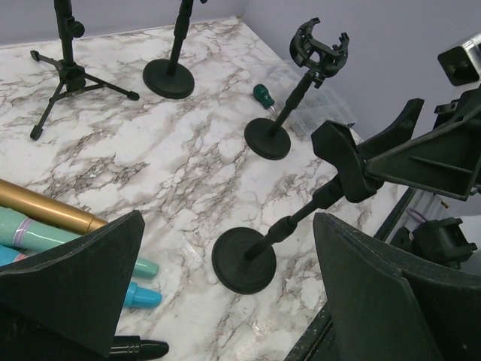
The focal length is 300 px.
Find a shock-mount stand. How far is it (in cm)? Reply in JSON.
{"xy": [266, 135], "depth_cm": 64.4}
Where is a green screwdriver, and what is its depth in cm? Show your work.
Location: (261, 93)
Endpoints: (256, 85), (269, 107)
Apparent size = √((269 - 256)² + (107 - 85)²) = 26 px
Physical size ≈ 6.3 cm
Distance = focal length · physical size / apparent size = 300 · 6.3 / 26 = 72.7 cm
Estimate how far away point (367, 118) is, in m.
0.82
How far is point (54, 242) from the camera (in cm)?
36.1
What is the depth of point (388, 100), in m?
0.76
